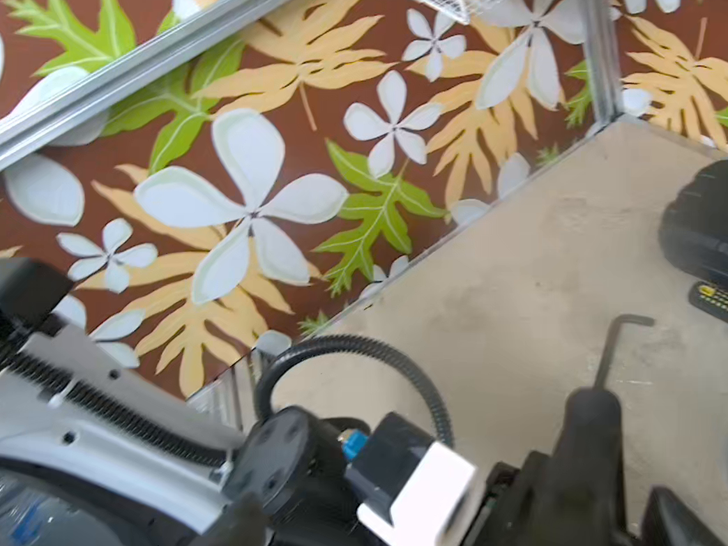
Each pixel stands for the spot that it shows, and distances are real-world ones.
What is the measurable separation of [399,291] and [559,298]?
0.822 feet

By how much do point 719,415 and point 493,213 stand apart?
1.386ft

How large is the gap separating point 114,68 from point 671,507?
0.600m

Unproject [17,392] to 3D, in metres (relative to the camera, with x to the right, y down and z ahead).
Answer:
(-0.166, 0.054, 0.271)

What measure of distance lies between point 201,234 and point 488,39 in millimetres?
485

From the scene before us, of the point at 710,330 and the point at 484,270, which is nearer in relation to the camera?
the point at 710,330

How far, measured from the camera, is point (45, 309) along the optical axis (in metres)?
0.286

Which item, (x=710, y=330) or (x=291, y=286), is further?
(x=291, y=286)

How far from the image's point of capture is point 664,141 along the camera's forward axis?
655 mm

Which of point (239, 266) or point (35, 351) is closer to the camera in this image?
point (35, 351)

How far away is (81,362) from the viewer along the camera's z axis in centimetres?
28.8

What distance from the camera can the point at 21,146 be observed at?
55.2 cm

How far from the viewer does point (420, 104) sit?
0.684m

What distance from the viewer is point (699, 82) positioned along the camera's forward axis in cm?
58.3

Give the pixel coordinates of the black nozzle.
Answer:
(583,455)

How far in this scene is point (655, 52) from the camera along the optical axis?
626 millimetres

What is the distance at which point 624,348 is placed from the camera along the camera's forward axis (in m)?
0.486

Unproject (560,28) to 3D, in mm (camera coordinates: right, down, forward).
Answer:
(315, -365, 690)
